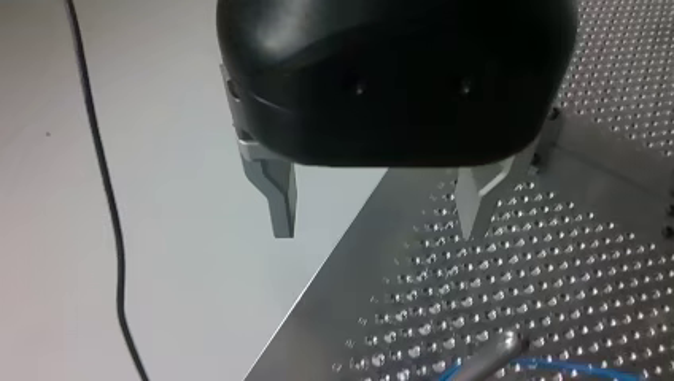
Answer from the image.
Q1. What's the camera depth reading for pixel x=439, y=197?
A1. 0.440 metres

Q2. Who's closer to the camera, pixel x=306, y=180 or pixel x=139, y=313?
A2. pixel x=139, y=313

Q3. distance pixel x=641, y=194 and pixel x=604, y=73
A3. 0.185 metres

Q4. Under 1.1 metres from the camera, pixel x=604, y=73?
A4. yes

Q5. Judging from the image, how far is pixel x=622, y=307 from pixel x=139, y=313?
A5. 0.383 metres

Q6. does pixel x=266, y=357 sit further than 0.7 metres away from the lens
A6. no

